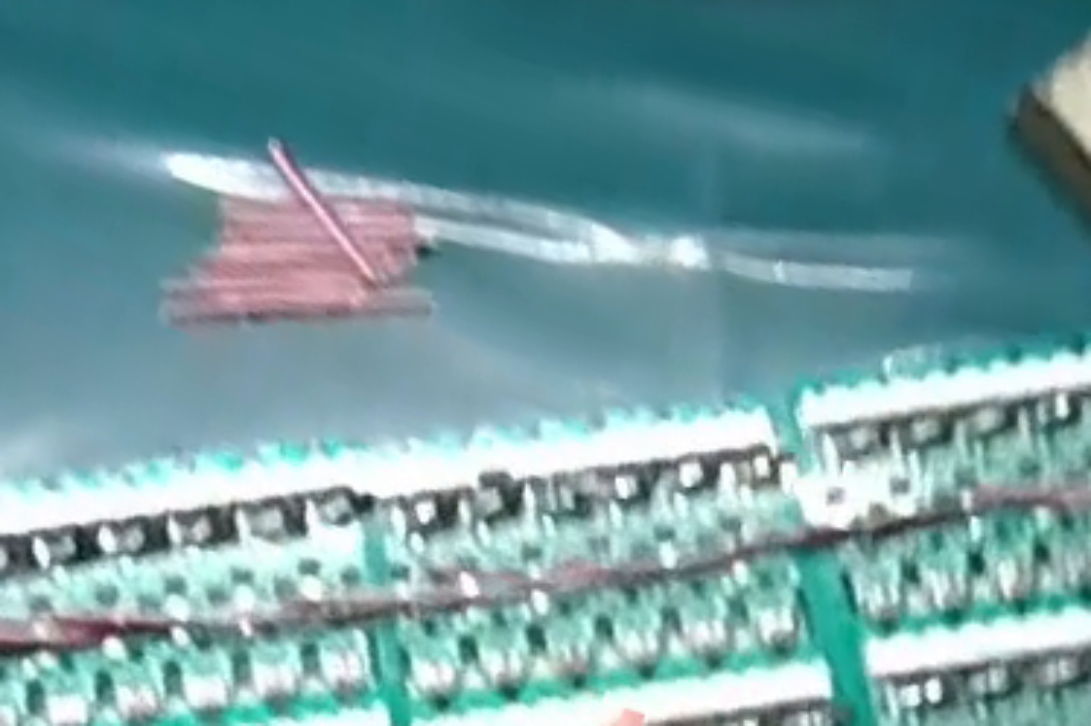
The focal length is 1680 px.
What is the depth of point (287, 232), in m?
0.43
